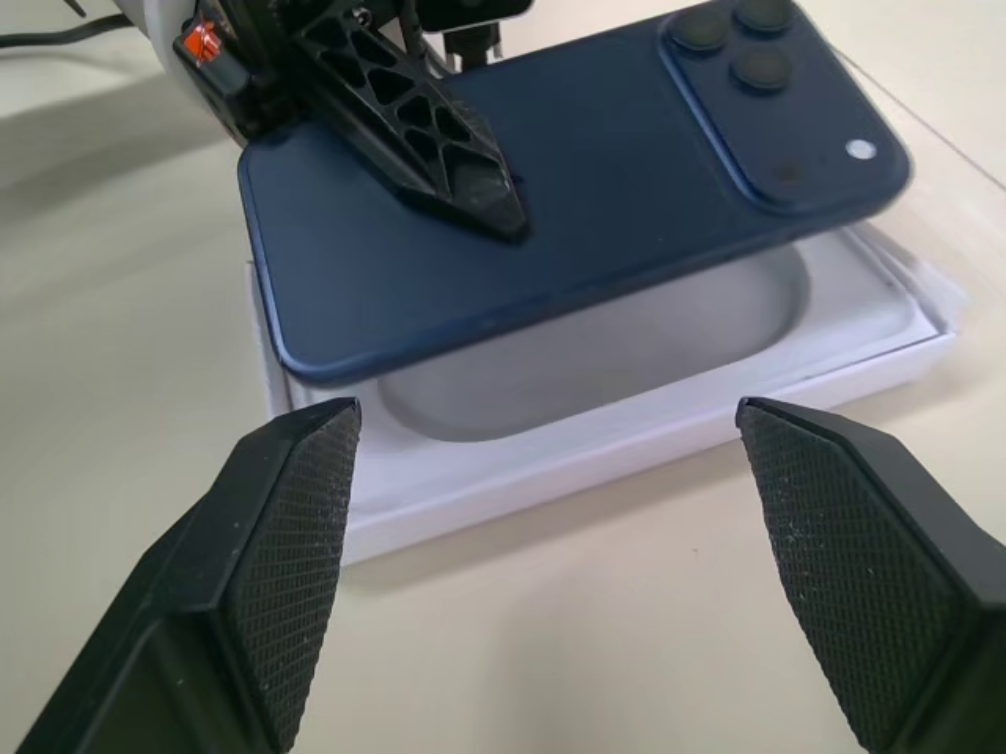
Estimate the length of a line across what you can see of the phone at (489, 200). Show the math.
True size ≈ 14.8 cm
Opposite edges: (259, 275), (853, 84)
Size in the image = √((853 − 259)² + (275 − 84)²) = 624 px
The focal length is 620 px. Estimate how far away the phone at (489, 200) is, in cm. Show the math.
Depth = focal length × true size ÷ size in the image = 620 × 14.8 ÷ 624 = 14.7 cm
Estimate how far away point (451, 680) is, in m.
0.144
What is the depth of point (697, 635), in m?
0.145
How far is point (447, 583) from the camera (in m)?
0.156
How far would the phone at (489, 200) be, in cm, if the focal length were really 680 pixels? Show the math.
Depth = focal length × true size ÷ size in the image = 680 × 14.8 ÷ 624 = 16.1 cm
